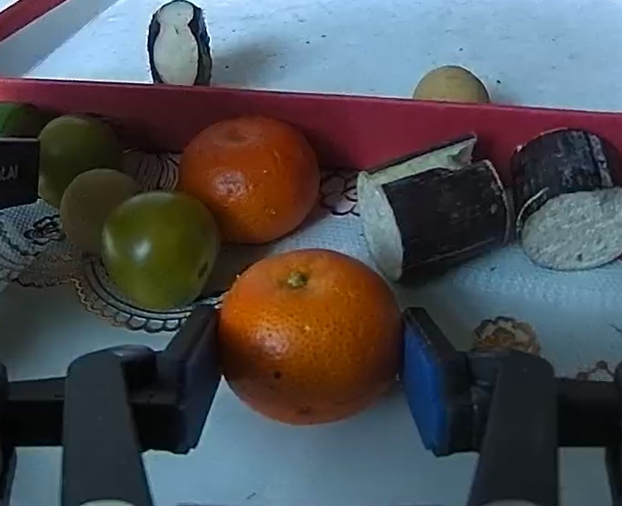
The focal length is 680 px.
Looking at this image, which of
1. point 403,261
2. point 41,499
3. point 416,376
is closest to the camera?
point 416,376

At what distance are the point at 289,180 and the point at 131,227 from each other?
0.160ft

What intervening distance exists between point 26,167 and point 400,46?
0.619 ft

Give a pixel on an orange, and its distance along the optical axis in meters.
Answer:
(310,336), 0.127 meters

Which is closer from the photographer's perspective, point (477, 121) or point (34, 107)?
point (477, 121)

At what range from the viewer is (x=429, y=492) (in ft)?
0.484

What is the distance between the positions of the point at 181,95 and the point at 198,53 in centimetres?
4.1

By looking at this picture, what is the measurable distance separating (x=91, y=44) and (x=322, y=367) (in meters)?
0.281

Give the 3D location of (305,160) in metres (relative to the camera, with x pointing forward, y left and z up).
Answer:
(0.207, 0.002, 0.028)

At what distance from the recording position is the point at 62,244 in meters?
0.225

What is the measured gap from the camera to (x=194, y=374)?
0.109 meters

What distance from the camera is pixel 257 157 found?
7.97 inches

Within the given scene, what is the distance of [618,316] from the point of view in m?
0.177

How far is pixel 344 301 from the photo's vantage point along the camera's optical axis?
0.428 feet

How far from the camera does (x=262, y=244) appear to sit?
0.212 m

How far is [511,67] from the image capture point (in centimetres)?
27.7

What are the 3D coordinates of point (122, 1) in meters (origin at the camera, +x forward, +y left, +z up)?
(0.386, 0.115, 0.150)

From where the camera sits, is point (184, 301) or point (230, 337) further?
point (184, 301)
